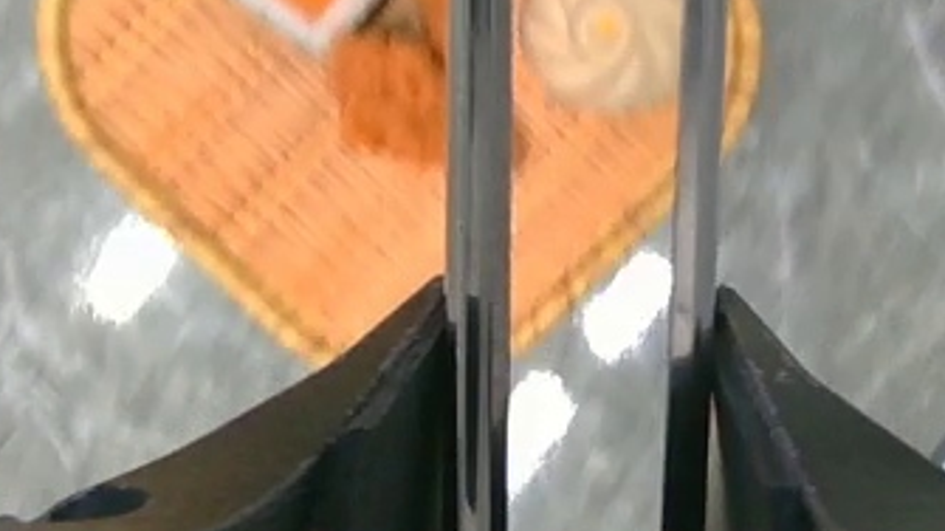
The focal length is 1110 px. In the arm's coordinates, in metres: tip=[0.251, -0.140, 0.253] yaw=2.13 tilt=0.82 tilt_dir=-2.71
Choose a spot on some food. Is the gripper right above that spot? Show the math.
Food: pixel (602, 18)
Where the gripper would land: (525, 177)
Gap right in the image ≈ 0.022 m
Gap up in the image ≈ 0.052 m
Image right, in the arm's axes = (cos(yaw), sin(yaw)) = (cos(2.13), sin(2.13)) = (-0.531, 0.848)
Image up, in the arm's axes = (-sin(yaw), cos(yaw)) = (-0.848, -0.531)
Move = gap right × image right + gap up × image up = 0.022 × (-0.531, 0.848) + 0.052 × (-0.848, -0.531) = (-0.056, -0.009) m
Goal = tip + move = (0.251, -0.140) + (-0.056, -0.009) = (0.195, -0.149) m
Distance to move = √((-0.056)² + (-0.009)²) = 0.057 m
Lined up (within 0.02 m)? 0.057 ≥ 0.02, so no
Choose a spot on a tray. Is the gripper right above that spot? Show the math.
Tray: pixel (184, 55)
Where the gripper would land: (525, 177)
Gap right in the image ≈ -0.111 m
Gap up in the image ≈ 0.040 m
Image right, in the arm's axes = (cos(yaw), sin(yaw)) = (cos(2.13), sin(2.13)) = (-0.531, 0.848)
Image up, in the arm's axes = (-sin(yaw), cos(yaw)) = (-0.848, -0.531)
Move = gap right × image right + gap up × image up = -0.111 × (-0.531, 0.848) + 0.040 × (-0.848, -0.531) = (0.025, -0.115) m
Goal = tip + move = (0.251, -0.140) + (0.025, -0.115) = (0.276, -0.255) m
Distance to move = √(0.025² + (-0.115)²) = 0.118 m
Lined up (within 0.02 m)? 0.118 ≥ 0.02, so no
